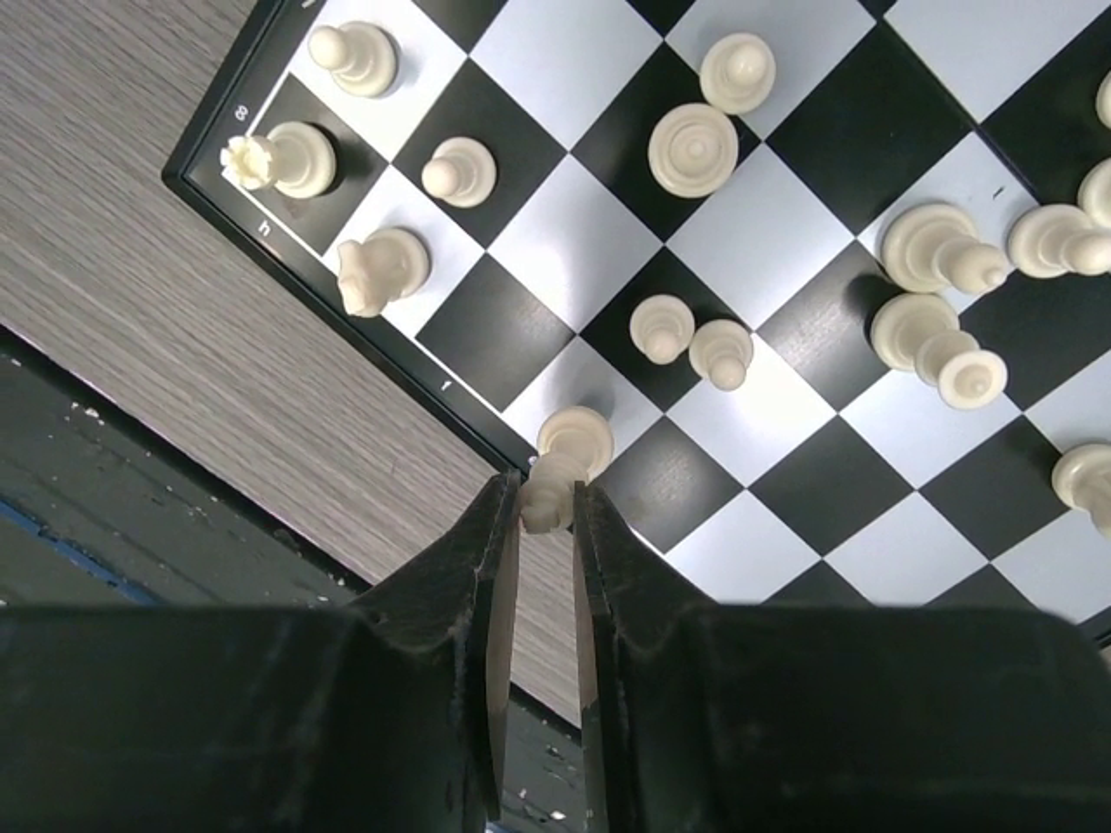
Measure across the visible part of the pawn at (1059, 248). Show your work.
True span ~ 1.5 cm
Edges: (1059, 205), (1059, 275)
Span in pixels = 275 - 205 = 70 px
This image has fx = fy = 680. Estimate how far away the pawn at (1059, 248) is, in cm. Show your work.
Depth = focal length * true span / span in pixels = 680 * 1.5 / 70 = 14.6 cm
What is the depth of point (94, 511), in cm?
24.2
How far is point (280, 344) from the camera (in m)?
0.208
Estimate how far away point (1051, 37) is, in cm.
13.8
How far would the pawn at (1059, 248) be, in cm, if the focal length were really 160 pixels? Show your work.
Depth = focal length * true span / span in pixels = 160 * 1.5 / 70 = 3.4 cm
